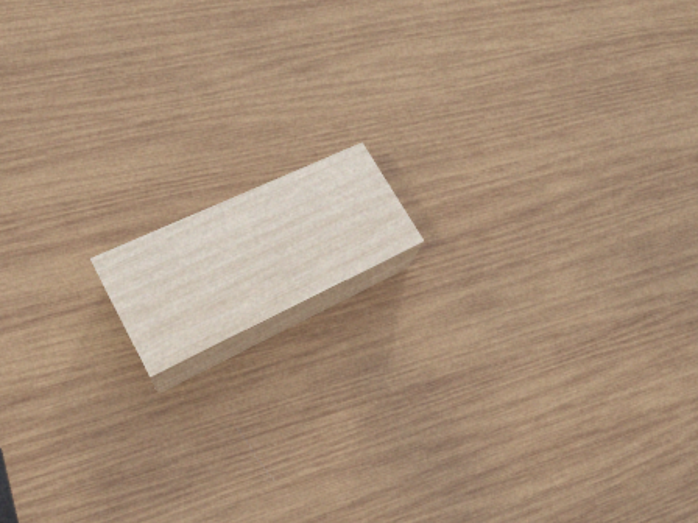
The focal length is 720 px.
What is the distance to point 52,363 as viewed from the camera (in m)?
0.212

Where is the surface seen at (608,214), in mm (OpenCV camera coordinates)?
(94, -17, 259)

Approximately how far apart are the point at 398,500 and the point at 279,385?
0.161 ft

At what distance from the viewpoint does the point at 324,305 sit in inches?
8.85

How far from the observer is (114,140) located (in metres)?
0.241

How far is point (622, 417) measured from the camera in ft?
0.757

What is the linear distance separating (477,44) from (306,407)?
0.154 m

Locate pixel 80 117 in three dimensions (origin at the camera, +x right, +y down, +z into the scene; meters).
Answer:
(-0.088, -0.047, 0.242)

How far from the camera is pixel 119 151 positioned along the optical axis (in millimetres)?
240

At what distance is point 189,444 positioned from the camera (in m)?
0.209

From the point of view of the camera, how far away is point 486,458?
0.720 ft

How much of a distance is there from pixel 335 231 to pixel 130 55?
101 millimetres

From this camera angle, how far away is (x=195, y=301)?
20.1 centimetres
